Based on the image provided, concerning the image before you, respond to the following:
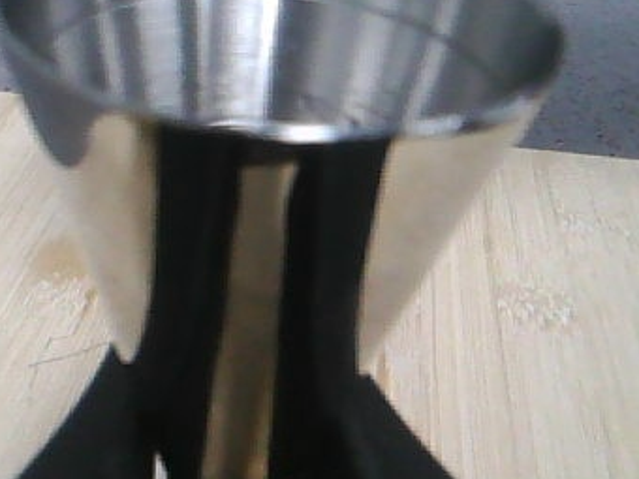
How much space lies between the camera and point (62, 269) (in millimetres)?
248

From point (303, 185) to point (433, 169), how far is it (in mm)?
10

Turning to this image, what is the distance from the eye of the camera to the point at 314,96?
101 mm

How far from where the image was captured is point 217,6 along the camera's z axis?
0.098 metres

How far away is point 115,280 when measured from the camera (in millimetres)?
78

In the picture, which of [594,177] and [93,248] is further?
[594,177]

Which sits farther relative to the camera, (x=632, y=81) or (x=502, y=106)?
(x=632, y=81)

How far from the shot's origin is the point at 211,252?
0.068m

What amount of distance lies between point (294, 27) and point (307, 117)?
0.010 meters

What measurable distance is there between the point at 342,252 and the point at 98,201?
0.019m

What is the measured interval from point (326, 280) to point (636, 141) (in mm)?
324

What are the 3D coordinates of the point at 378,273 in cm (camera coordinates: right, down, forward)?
(0.5, 0.3, 7.5)

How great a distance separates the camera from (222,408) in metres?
0.086

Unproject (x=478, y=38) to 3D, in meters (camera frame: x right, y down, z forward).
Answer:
(0.015, -0.019, 0.087)

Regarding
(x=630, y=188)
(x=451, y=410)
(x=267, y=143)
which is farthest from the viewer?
(x=630, y=188)

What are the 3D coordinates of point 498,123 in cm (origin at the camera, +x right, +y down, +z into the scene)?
(1.3, -0.8, 6.7)

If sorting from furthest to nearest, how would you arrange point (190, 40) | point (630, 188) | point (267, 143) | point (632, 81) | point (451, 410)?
point (632, 81)
point (630, 188)
point (451, 410)
point (190, 40)
point (267, 143)

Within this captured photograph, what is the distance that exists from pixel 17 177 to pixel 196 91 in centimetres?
19.6

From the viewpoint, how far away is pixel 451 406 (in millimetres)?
221

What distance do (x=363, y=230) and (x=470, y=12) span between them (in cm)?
3.0

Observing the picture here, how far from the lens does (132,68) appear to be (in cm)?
9.6

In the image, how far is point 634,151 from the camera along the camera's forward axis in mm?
363

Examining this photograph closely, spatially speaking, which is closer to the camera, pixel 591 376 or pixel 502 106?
pixel 502 106
